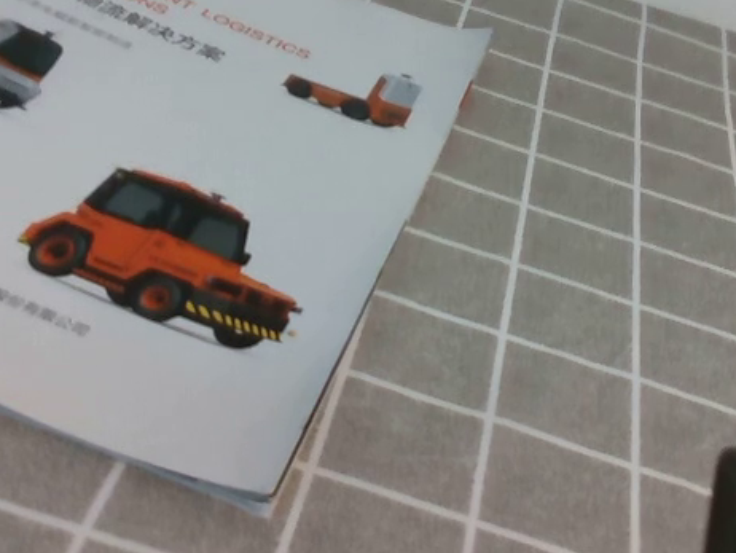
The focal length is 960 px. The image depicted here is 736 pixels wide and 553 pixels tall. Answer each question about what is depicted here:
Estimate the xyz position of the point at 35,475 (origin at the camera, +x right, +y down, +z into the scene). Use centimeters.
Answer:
(-8.6, 5.2, 25.7)

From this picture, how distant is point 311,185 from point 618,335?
0.13 metres

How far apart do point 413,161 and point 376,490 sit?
0.525 feet

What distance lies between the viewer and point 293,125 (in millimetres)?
394

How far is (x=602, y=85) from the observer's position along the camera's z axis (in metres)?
0.49

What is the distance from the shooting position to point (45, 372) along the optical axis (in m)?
0.28

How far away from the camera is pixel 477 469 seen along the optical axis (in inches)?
11.53

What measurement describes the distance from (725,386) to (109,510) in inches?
8.61

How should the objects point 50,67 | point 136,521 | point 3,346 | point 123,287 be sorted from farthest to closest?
point 50,67, point 123,287, point 3,346, point 136,521

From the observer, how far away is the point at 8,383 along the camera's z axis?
0.893 ft

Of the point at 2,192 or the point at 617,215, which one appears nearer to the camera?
the point at 2,192

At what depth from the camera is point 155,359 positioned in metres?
0.29

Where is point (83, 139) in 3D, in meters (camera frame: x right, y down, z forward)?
(-0.103, -0.050, 0.354)

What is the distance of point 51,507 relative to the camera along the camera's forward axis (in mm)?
251

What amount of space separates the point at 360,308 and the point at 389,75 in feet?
0.50

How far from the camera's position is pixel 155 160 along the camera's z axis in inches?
14.00

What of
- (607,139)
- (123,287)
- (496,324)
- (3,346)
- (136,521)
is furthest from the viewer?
(607,139)

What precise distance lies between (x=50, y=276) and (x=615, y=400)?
0.19 metres

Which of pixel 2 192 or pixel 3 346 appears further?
pixel 2 192

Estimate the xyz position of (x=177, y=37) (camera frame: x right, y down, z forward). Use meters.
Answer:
(-0.081, -0.103, 0.417)

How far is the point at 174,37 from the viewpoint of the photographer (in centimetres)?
41.6

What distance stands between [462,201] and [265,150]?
8.1cm

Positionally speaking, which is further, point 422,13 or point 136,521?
point 422,13
